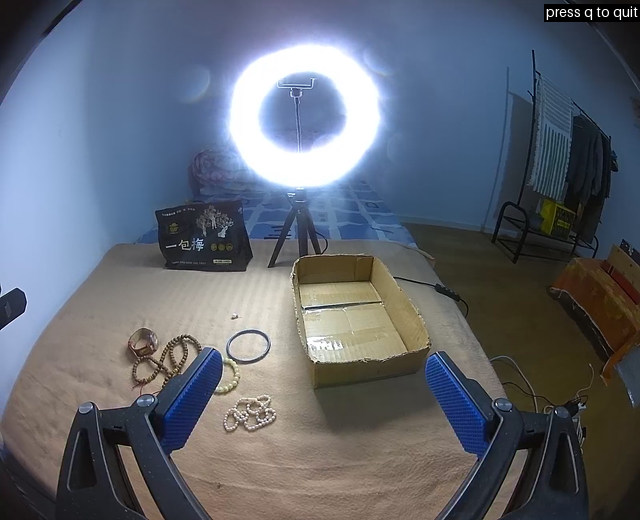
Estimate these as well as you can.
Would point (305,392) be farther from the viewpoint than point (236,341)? No
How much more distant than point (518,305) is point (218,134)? 30.5 centimetres
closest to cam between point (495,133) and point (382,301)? Point (382,301)
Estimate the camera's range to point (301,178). 44.0 centimetres
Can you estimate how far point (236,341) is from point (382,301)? 27.9 centimetres
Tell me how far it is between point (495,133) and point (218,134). 210.9 centimetres
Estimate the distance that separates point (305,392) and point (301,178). 37.0 centimetres
